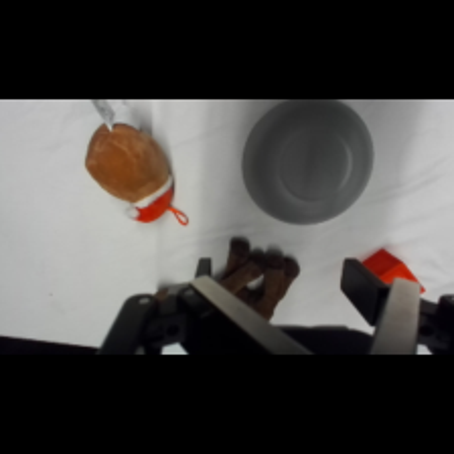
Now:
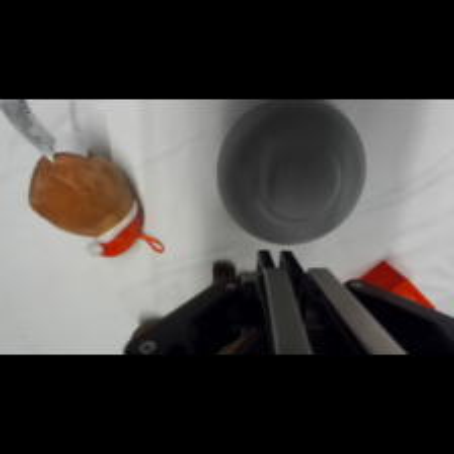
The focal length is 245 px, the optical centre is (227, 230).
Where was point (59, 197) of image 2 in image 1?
[113, 160]
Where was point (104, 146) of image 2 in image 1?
[147, 126]
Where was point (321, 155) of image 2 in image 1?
[335, 144]
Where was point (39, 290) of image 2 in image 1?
[71, 252]
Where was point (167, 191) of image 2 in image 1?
[197, 170]
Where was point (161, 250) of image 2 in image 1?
[185, 223]
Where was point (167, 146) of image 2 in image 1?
[202, 131]
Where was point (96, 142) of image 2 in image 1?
[141, 122]
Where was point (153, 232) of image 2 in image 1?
[180, 205]
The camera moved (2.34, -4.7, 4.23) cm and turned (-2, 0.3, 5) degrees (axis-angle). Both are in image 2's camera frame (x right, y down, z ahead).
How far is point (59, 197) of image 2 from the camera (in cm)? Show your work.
Match in image 1: (113, 160)
Lens distortion: small
Corrected for the turn = (113, 160) rotated by (2, -0.3, -5) degrees = (104, 161)
Parallax in x = 104 − 59 = 45 px
Pixels from centre = 104 − 227 = -123 px
Depth = (focal length × move right − pixels from centre × move ahead) ÷ parallax = (245 × 2.34 − (-123) × 4.23) ÷ 45 = (573.3 − (-520.29)) ÷ 45 = 1093.59 ÷ 45 = 24.3 cm
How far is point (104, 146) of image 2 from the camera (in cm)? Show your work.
Match in image 1: (147, 126)
Lens distortion: small
Corrected for the turn = (147, 126) rotated by (2, -0.3, -5) degrees = (135, 123)
Parallax in x = 135 − 104 = 31 px
Pixels from centre = 135 − 227 = -92 px
Depth = (focal length × move right − pixels from centre × move ahead) ÷ parallax = (245 × 2.34 − (-92) × 4.23) ÷ 31 = (573.3 − (-389.16)) ÷ 31 = 962.46 ÷ 31 = 31.0 cm
